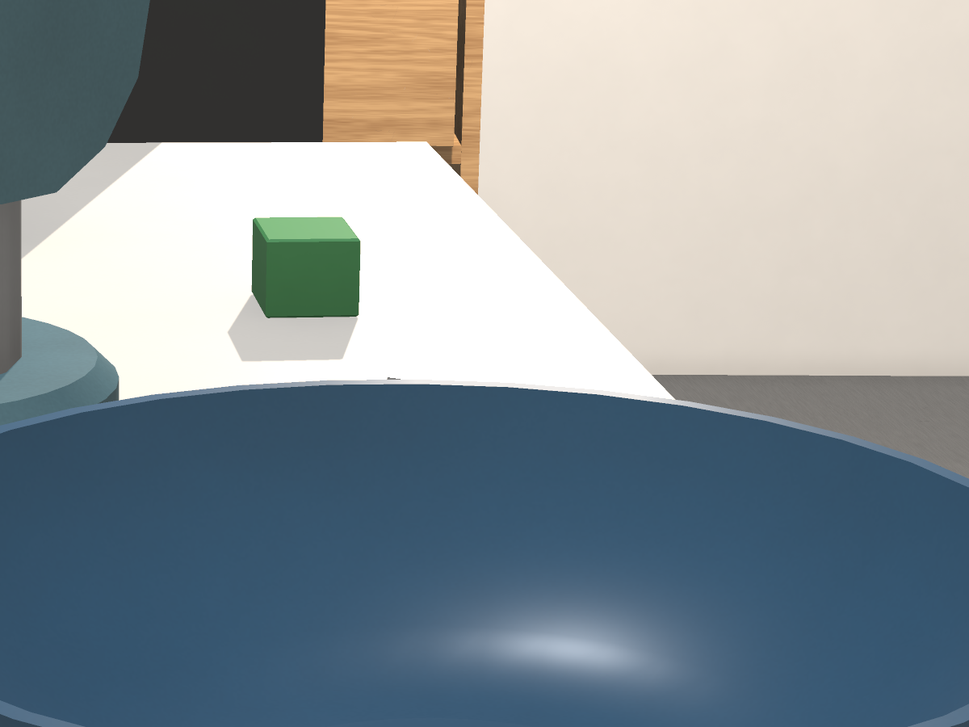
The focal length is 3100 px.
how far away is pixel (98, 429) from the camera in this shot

It's 505 mm away.

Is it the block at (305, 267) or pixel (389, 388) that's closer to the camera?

Pixel (389, 388) sits closer.

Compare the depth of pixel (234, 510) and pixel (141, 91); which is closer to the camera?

Pretty sure it's pixel (234, 510).

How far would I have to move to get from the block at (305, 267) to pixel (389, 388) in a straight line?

I'd say 229 mm.

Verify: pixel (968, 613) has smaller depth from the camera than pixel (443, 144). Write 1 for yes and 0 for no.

1

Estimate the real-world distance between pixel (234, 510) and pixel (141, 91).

Looks like 763 mm.

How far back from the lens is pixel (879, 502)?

It's roughly 495 mm from the lens.

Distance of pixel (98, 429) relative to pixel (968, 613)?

roughly 143 mm

